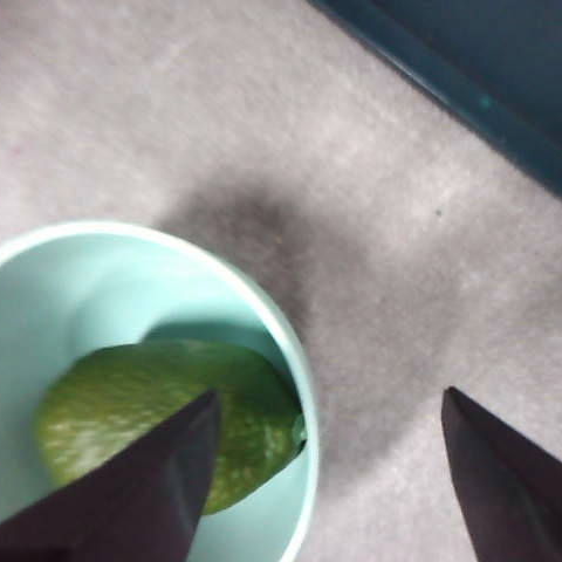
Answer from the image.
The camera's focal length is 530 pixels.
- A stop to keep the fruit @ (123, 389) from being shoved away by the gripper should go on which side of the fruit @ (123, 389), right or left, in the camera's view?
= left
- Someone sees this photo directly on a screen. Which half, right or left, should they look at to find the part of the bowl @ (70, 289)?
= left
